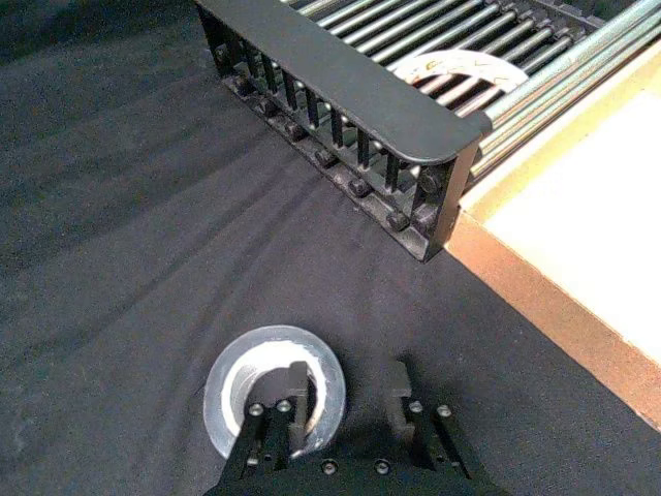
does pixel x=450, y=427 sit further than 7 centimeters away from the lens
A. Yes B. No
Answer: A. Yes
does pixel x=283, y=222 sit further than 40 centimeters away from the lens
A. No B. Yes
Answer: A. No
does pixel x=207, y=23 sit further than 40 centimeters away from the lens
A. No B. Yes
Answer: A. No
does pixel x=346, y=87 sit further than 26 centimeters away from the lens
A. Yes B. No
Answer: B. No
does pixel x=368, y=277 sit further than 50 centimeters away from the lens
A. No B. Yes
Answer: A. No
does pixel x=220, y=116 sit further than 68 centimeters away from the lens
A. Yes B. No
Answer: B. No
